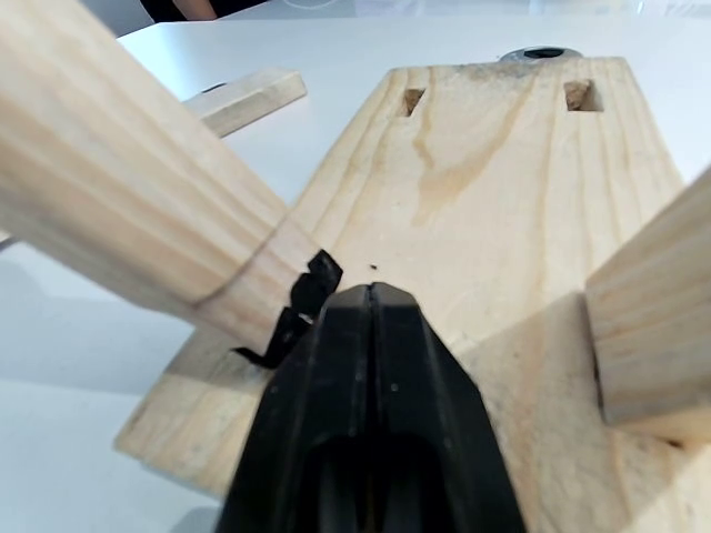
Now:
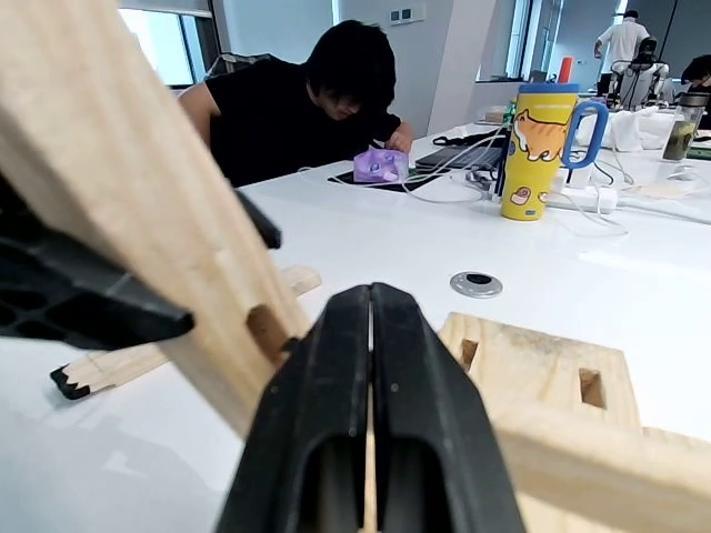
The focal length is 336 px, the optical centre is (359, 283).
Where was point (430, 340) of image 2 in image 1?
on the gripper
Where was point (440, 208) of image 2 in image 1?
out of view
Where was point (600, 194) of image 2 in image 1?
out of view
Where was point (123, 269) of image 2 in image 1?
moved
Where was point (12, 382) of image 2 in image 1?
out of view
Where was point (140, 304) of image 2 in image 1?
moved
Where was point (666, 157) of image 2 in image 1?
out of view
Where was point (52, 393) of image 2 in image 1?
out of view
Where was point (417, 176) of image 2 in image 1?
out of view
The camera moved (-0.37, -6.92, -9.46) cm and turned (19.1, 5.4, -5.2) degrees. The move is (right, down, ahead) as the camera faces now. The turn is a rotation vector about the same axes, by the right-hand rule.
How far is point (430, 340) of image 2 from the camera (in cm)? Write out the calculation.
Same point in image 1: it moves with the camera, so can't triangulate
Depth by eye ≈ 7.1 cm
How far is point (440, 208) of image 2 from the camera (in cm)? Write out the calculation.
Same point in image 1: out of view, so can't triangulate
Depth by eye ≈ 62.1 cm
